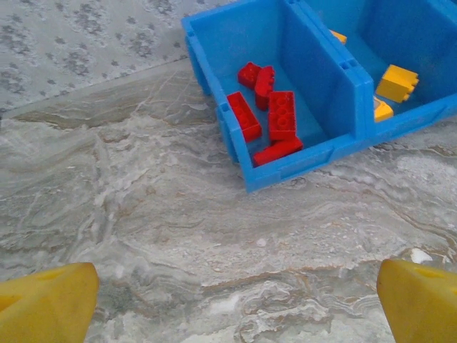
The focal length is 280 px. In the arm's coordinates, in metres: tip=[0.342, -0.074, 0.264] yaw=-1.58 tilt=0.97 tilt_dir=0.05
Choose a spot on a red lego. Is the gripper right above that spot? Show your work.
Red lego: pixel (251, 128)
Where the gripper would land: (258, 316)
Gap right in the image: about 0.003 m
Gap up in the image: about 0.217 m
Image right, in the arm's axes = (cos(yaw), sin(yaw)) = (cos(-1.58), sin(-1.58)) = (-0.009, -1.000)
Image up, in the arm's axes = (-sin(yaw), cos(yaw)) = (1.000, -0.009)
Move = gap right * image right + gap up * image up = 0.003 * (-0.009, -1.000) + 0.217 * (1.000, -0.009) = (0.217, -0.005) m
Target = tip + move = (0.342, -0.074) + (0.217, -0.005) = (0.559, -0.079) m
Length of the move = sqrt(0.217^2 + (-0.005)^2) = 0.217 m
Lined up (within 0.02 m)? 0.217 >= 0.02, so no
